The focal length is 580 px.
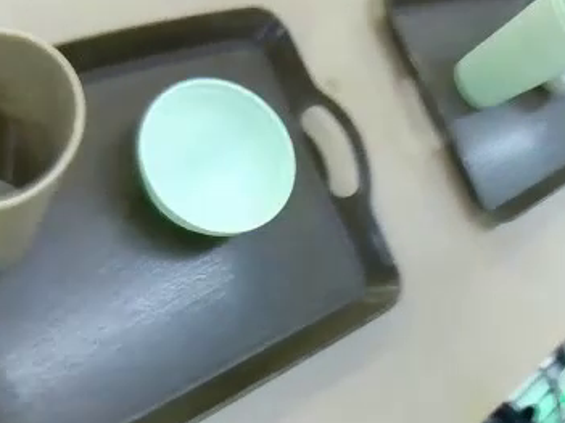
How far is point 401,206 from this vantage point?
0.543m

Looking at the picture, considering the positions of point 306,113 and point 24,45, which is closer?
point 24,45

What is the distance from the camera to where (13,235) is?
0.276 m

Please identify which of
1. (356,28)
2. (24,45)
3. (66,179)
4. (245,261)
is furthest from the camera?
(356,28)

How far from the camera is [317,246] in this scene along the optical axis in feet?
1.575

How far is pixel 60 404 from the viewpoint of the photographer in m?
0.350

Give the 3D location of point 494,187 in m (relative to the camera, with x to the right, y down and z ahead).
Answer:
(0.231, -0.030, 0.613)

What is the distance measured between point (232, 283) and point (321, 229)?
3.74 inches

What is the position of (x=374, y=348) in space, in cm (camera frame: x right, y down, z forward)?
(7.7, 11.6, 48.3)

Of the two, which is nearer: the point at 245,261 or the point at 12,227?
the point at 12,227

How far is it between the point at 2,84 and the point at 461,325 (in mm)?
448

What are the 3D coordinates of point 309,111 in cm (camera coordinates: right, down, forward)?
(2.3, -8.9, 51.9)

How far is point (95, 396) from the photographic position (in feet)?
1.189

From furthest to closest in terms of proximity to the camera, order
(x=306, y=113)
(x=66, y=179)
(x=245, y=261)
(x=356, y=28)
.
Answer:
(x=356, y=28) → (x=306, y=113) → (x=245, y=261) → (x=66, y=179)

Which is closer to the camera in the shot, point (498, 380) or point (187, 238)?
point (187, 238)

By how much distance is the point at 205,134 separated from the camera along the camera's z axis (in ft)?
1.357

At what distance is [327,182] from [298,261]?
0.079m

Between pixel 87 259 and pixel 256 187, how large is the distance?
0.129 meters

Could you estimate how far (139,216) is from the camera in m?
0.416

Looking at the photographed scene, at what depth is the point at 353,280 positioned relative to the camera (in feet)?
1.595

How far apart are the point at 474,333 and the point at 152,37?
401 millimetres

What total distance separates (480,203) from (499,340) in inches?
5.70

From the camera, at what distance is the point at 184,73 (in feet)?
1.541
